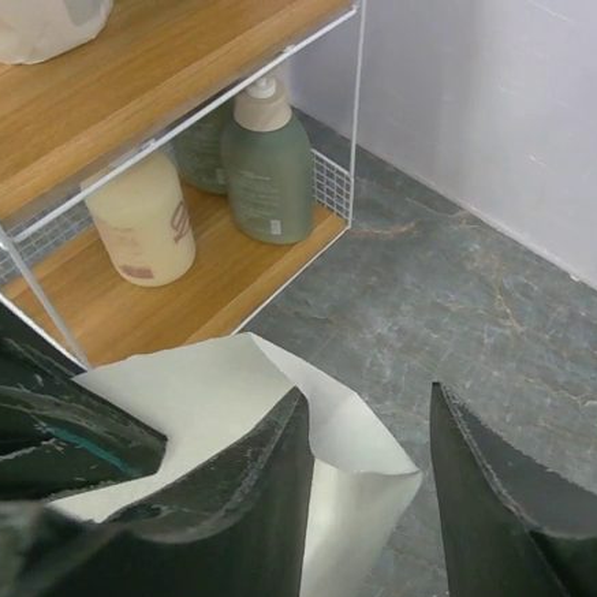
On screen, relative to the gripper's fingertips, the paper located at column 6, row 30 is higher.
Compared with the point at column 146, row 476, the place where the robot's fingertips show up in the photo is higher.
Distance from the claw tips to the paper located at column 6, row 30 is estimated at 340 mm.
